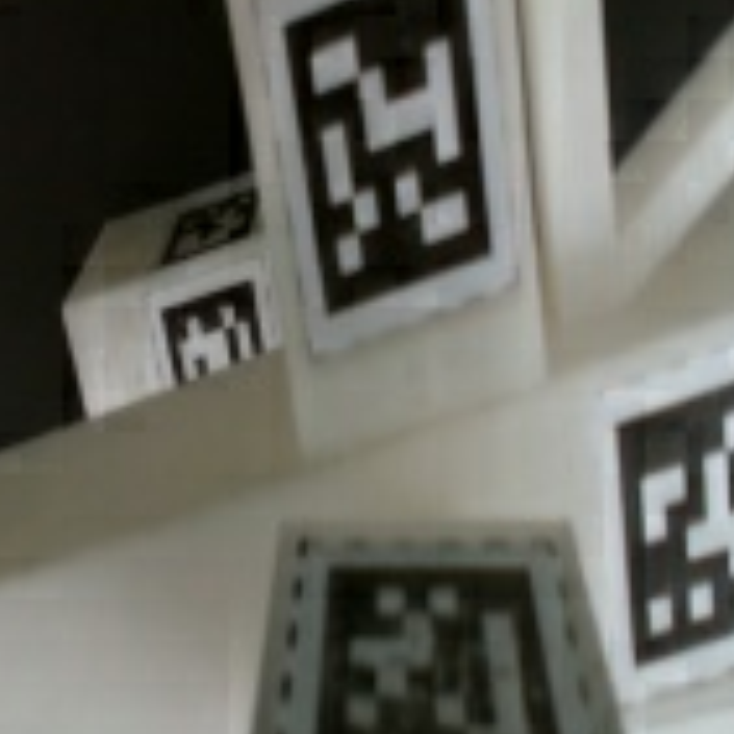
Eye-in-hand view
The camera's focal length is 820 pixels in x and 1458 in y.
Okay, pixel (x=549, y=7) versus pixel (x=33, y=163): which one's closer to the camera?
Pixel (x=549, y=7)
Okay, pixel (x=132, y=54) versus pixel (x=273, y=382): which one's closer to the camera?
Pixel (x=273, y=382)
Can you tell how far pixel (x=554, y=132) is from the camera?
9.3 cm
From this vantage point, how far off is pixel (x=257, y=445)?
10.4 cm
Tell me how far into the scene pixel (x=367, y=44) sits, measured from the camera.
8.8 cm
